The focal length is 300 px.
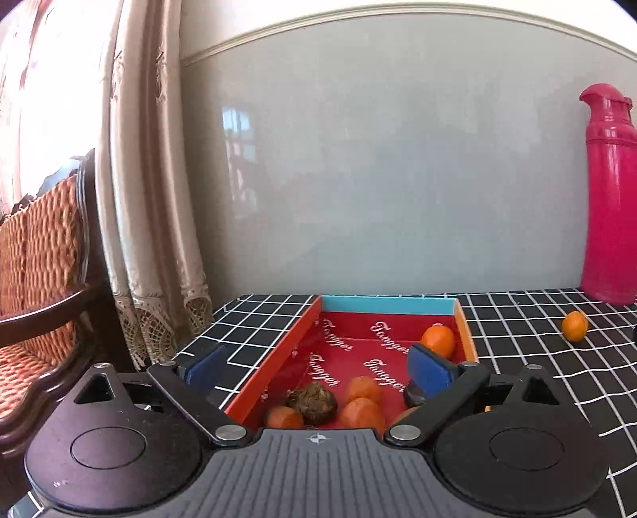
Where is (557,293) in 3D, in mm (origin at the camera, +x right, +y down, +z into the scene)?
(422, 33, 398)

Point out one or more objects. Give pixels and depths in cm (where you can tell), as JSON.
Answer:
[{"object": "wicker chair", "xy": [36, 287]}, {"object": "orange", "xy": [438, 340], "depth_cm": 28.1}, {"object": "red-lined box", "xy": [342, 305], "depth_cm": 35.6}, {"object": "brown fuzzy fruit", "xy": [316, 403], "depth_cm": 22.4}, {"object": "curtain", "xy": [147, 179], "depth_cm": 47.6}]

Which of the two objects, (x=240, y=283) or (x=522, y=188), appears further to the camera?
(x=240, y=283)

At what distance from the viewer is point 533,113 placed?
36.7 centimetres

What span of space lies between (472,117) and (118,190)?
638mm

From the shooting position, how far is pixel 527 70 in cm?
34.1

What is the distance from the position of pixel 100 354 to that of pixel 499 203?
875 mm

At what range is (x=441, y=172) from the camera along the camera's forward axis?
452mm

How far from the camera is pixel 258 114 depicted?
50.2 centimetres

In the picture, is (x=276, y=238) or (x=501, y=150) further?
(x=276, y=238)

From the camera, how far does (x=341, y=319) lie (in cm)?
36.0

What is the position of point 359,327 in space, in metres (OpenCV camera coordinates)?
(0.050, 0.063, 0.356)

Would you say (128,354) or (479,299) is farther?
(128,354)

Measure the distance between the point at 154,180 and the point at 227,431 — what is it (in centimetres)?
56.5

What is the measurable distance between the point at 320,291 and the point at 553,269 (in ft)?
1.51

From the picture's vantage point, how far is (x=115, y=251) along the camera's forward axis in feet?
1.55

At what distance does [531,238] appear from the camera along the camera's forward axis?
43.2cm

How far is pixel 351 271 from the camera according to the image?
21.32 inches
